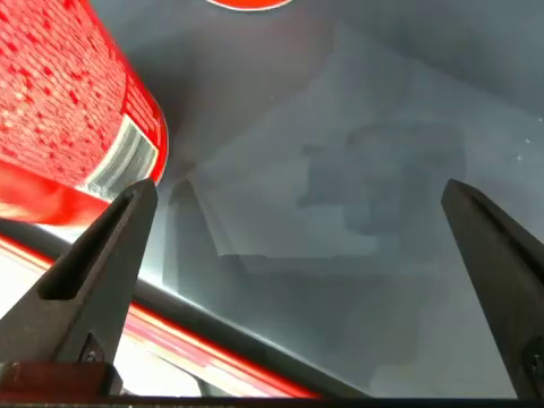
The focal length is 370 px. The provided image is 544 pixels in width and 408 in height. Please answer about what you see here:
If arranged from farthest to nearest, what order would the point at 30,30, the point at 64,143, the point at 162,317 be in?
the point at 162,317, the point at 64,143, the point at 30,30

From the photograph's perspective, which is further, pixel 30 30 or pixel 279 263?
pixel 279 263

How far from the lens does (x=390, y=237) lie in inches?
5.57

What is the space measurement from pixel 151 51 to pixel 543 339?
6.26 inches

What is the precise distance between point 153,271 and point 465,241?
104mm

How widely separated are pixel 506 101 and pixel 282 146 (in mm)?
98

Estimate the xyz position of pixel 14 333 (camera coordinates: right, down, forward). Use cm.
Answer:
(-4.6, 2.3, 6.6)

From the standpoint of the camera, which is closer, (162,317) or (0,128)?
(0,128)

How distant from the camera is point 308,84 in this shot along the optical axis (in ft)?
0.503

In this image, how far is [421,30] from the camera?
6.39 inches

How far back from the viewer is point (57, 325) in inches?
2.66

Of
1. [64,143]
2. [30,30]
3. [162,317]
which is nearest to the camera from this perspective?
[30,30]

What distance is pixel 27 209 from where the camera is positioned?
99 mm

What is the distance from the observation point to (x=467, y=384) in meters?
0.132

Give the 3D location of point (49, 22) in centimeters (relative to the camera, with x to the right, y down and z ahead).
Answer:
(-4.2, -3.5, 7.0)

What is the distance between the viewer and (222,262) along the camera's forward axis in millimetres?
136

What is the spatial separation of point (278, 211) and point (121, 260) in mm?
64

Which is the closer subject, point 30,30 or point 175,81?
point 30,30

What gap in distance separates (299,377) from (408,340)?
1.62 inches

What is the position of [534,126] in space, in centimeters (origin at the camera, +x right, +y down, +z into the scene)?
(11.0, -3.3, 15.6)

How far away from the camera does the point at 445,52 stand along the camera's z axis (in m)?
0.161

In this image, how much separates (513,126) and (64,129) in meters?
0.165

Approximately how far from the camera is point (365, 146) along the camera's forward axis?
0.489 feet
